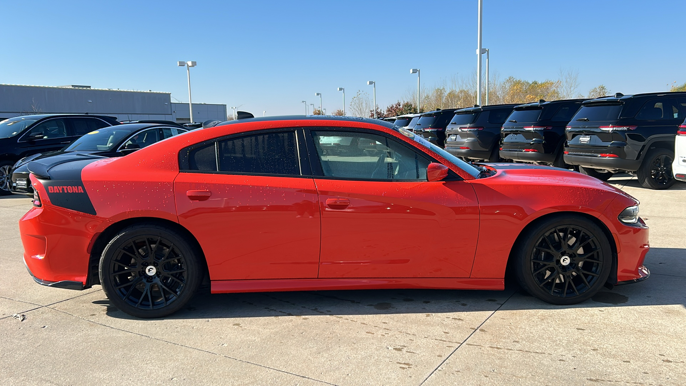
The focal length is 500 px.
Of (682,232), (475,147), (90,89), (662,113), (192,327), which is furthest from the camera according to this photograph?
(90,89)

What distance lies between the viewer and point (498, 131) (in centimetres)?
1414

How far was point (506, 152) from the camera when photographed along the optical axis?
1247cm

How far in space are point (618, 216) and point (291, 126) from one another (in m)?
2.66

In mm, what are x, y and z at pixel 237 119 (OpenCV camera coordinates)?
(-981, -686, 4617)

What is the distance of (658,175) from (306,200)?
8796 millimetres

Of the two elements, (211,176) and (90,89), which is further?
(90,89)

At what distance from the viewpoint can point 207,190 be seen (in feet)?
12.1

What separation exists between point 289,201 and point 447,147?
12358 millimetres

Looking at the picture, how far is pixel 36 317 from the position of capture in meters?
3.86

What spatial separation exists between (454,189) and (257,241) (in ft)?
5.06

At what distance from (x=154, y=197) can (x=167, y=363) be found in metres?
1.21

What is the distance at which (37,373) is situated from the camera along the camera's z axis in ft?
9.80

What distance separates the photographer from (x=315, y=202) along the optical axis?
145 inches

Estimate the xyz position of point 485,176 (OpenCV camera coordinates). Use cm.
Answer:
(117, -13, 407)

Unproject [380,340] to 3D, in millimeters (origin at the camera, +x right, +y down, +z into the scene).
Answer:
(257, 999, 3367)

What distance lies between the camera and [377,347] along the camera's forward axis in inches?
129

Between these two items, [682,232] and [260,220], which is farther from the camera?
[682,232]

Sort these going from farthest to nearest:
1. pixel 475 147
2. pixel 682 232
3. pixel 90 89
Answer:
pixel 90 89 → pixel 475 147 → pixel 682 232

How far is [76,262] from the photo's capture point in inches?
149

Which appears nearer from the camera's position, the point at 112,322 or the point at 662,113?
the point at 112,322

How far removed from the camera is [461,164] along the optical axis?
13.5 feet

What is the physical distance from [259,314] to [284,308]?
0.22m
